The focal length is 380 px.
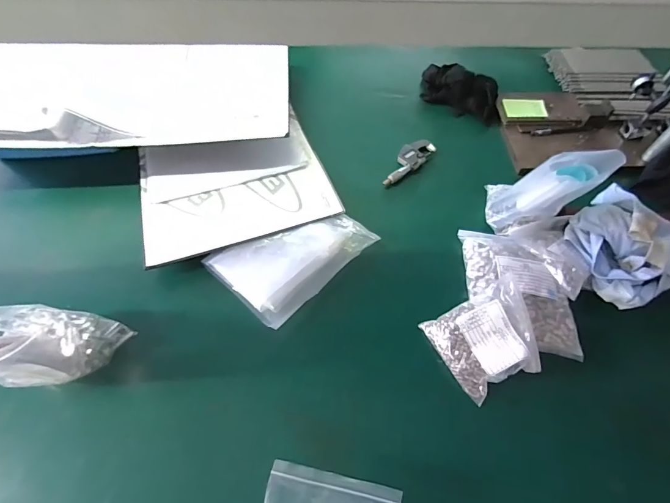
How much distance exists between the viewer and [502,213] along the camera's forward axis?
68.0 centimetres

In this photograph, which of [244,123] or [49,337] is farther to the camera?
[244,123]

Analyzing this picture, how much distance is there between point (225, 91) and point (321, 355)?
0.563 metres

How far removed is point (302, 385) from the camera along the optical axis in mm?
575

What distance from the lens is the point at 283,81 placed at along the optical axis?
0.810m

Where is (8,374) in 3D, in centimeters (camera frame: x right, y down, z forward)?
(-41.7, 15.8, 51.6)

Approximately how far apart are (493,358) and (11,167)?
3.256 feet

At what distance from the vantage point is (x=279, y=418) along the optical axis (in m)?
0.555

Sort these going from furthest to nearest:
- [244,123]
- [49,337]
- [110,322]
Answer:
[244,123]
[110,322]
[49,337]

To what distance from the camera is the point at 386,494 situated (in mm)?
423

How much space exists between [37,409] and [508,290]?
70.1cm

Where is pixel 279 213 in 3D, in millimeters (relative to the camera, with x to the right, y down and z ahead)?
(-100, -70, 697)

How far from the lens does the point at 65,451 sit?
53.5 centimetres

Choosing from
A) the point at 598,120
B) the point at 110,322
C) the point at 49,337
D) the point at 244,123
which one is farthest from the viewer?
the point at 598,120

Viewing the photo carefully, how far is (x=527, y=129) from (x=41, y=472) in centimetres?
104.6

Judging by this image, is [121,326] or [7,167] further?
[7,167]

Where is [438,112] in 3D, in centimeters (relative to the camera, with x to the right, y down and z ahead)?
(25.0, -33.3, 88.6)

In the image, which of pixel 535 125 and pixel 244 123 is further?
pixel 535 125

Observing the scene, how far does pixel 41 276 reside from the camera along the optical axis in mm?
752

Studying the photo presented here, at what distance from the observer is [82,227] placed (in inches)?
30.56

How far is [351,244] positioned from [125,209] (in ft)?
1.517

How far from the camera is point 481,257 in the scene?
0.638m

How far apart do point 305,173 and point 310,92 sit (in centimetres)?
24.7
